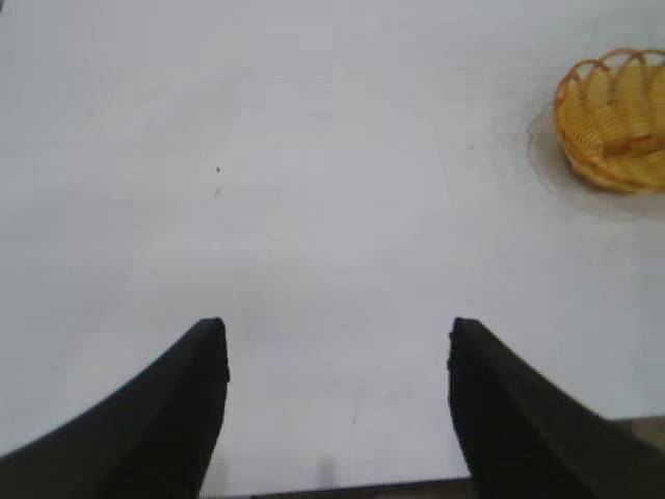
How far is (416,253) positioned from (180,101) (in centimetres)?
22.8

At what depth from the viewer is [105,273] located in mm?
366

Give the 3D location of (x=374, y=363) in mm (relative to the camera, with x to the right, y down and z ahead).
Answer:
(22, 81, 340)

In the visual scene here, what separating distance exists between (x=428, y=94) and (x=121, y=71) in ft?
0.846

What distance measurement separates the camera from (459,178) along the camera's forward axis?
0.408 metres

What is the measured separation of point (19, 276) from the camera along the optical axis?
36.3cm

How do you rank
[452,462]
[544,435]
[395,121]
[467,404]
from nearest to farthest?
[544,435] < [467,404] < [452,462] < [395,121]

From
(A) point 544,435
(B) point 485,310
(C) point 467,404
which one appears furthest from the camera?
(B) point 485,310

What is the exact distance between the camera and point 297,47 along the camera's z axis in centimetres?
47.0

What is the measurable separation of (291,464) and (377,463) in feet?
0.164

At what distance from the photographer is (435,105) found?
1.452 ft

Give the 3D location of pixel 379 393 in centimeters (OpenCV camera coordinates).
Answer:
(2.5, 9.7, 33.2)

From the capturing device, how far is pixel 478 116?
1.436ft

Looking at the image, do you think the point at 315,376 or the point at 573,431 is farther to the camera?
the point at 315,376

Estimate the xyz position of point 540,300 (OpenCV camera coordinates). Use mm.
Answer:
(136, 44, 362)

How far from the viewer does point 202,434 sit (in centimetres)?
10.5

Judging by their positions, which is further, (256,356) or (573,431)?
(256,356)

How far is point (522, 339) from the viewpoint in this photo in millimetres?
349

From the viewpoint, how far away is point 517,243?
1.256ft

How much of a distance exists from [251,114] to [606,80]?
10.92 inches

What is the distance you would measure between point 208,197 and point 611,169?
0.289 metres

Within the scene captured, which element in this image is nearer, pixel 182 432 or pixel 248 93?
pixel 182 432
